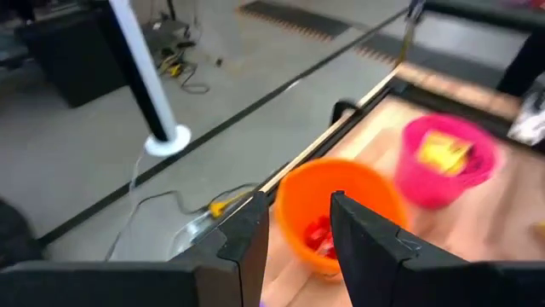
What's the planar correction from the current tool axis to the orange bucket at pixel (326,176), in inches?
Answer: 2.7 inches to the right, then 4.7 inches down
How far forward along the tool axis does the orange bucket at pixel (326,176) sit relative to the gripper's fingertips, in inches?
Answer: around 11.6 inches
